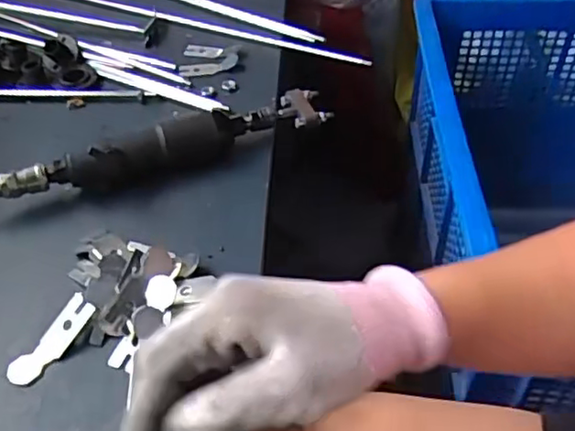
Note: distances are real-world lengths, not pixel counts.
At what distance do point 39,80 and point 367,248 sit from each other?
723 mm

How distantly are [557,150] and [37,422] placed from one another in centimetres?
90.8

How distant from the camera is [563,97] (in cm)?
95.8

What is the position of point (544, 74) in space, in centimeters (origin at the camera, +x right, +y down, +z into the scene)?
(38.3, -21.5, 93.2)

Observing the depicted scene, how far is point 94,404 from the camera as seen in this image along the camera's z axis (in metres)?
0.37

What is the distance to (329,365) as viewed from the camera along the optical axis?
0.887 feet

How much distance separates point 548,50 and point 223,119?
603 mm

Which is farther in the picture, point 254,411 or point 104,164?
point 104,164

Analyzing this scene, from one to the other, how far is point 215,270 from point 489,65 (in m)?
0.66

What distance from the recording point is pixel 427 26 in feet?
2.64

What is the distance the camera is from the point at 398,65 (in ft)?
3.35

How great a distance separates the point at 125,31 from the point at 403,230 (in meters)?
0.66

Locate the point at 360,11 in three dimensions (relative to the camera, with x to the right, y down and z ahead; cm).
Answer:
(10.8, -31.1, 91.3)

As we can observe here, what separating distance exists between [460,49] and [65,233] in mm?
668

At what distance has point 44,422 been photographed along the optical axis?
0.36 metres

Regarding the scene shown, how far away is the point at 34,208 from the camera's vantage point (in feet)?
1.60

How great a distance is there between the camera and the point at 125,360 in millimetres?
386

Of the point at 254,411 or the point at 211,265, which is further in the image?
the point at 211,265

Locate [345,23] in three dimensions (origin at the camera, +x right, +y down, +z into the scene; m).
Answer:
(0.087, -0.296, 0.925)

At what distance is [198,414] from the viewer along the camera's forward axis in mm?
262
